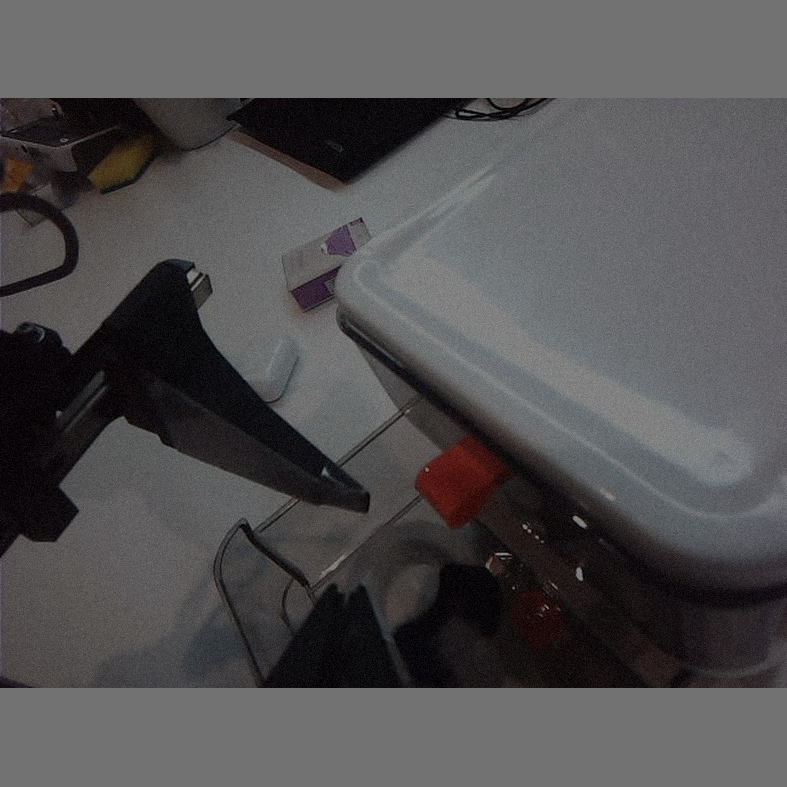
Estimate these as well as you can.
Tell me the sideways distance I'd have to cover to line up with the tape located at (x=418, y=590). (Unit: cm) Right: 1.5 centimetres
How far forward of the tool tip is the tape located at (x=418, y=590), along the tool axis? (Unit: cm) Approximately 10.2 centimetres
